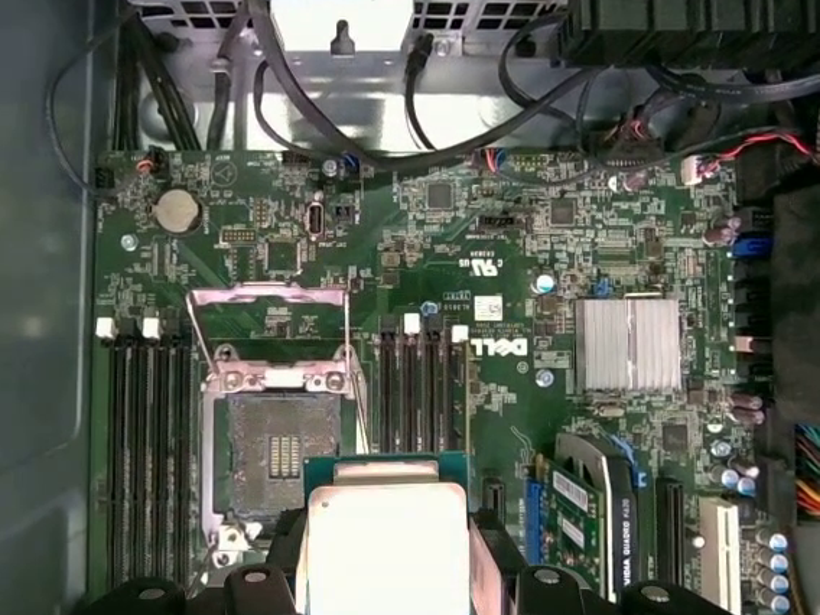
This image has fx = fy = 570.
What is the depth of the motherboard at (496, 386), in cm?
26.4
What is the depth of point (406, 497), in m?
0.151
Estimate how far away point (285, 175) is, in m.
0.273
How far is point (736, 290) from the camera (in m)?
0.268
